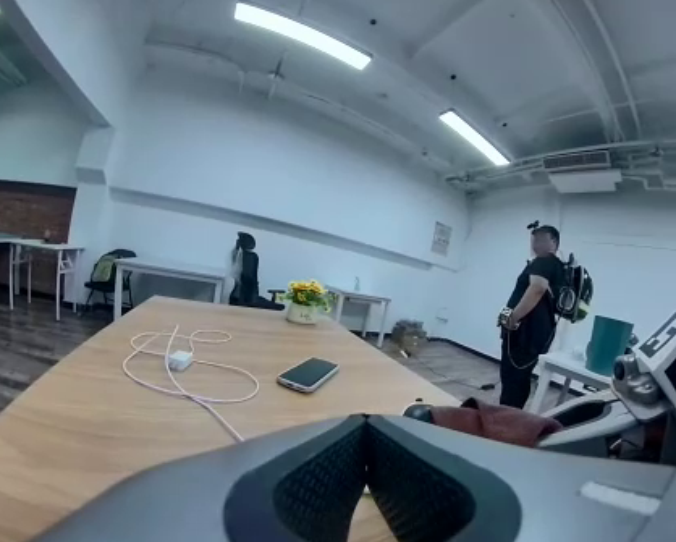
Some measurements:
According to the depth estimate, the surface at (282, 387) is 0.43m from the camera.
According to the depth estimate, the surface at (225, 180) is 2.83m from the camera.
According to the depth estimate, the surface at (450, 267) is 4.39m from the camera.
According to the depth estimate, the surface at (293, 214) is 3.19m from the camera.
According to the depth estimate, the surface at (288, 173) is 3.12m from the camera.
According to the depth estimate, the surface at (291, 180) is 3.14m from the camera.
